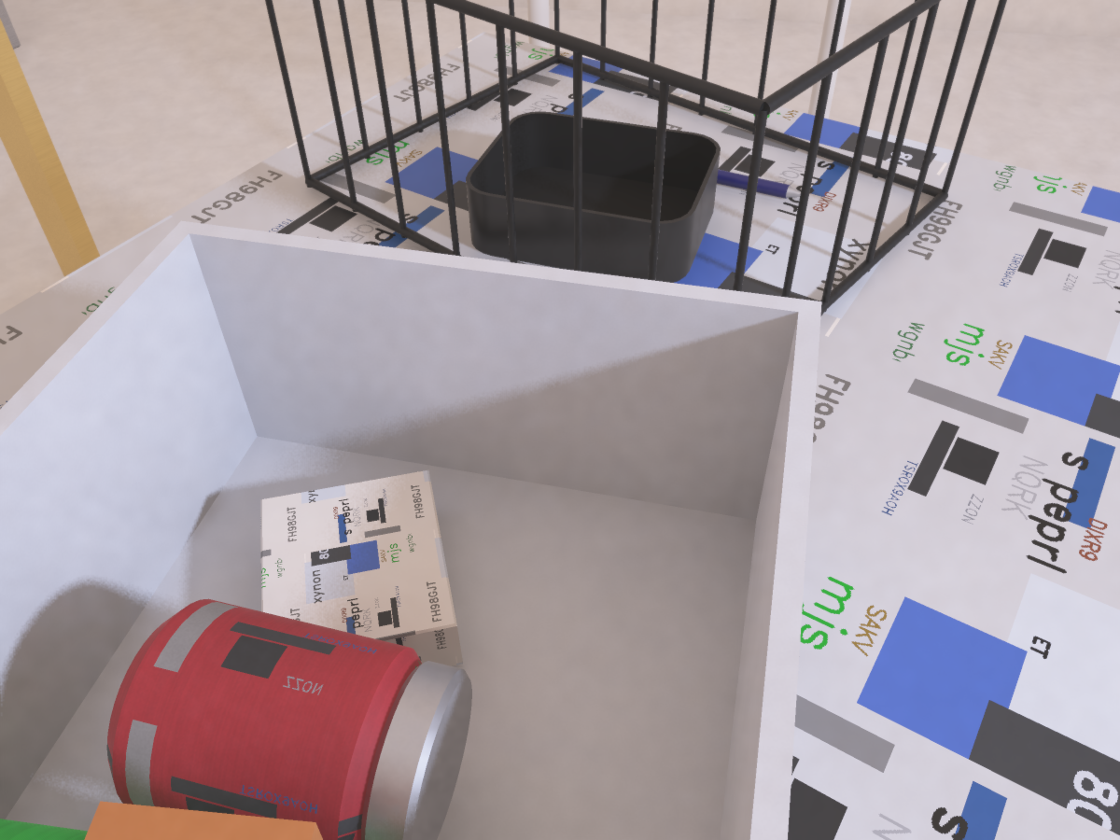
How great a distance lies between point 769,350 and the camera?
35.6 cm

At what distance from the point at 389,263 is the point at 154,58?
2.713m

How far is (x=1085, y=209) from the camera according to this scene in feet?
1.997

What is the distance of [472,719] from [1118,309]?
42.9cm

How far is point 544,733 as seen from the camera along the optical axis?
35.1 cm

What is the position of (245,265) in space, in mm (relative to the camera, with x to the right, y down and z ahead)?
(-130, -64, 389)

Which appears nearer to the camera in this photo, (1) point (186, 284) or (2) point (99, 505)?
(2) point (99, 505)

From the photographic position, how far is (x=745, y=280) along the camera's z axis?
1.832 feet

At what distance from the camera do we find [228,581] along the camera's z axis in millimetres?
403

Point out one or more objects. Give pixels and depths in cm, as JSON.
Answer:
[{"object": "tray", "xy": [604, 189], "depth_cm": 62.9}]

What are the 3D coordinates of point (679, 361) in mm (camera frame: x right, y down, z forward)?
(47, -23, 370)

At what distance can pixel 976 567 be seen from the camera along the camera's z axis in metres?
0.406

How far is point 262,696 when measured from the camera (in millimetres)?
269

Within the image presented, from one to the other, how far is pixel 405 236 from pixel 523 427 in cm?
22.6

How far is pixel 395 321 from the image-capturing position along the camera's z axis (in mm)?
391

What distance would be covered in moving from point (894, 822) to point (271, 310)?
12.34 inches

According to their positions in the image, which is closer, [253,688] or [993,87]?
[253,688]

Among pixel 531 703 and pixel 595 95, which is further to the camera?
pixel 595 95
